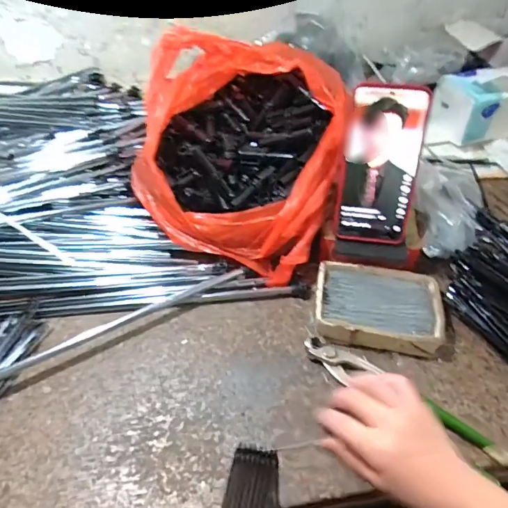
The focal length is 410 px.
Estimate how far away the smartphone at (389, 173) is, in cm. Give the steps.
Edge pixels: (394, 84), (370, 242)
Actual size across the line of sight ≈ 16.9 cm
Apparent size = √((394 - 370)² + (242 - 84)²) = 160 px
Distance from the camera = focal length · actual size / apparent size = 410 · 16.9 / 160 = 43.3 cm
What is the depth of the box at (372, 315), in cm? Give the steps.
Edge pixels: (315, 300), (445, 319)
Actual size across the line of sight ≈ 14.4 cm
Apparent size = √((445 - 315)² + (319 - 300)²) = 131 px
Distance from the camera = focal length · actual size / apparent size = 410 · 14.4 / 131 = 45.1 cm
